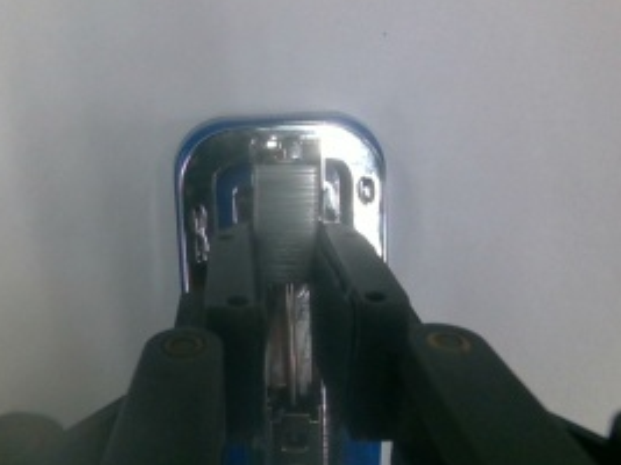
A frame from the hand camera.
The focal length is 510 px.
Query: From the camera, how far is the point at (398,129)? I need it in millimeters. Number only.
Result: 148
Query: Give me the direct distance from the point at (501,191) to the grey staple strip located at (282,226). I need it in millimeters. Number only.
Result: 78
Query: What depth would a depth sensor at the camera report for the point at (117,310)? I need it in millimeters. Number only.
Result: 144
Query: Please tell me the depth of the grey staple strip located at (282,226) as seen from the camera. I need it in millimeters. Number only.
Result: 103
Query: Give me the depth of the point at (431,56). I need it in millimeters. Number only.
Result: 146
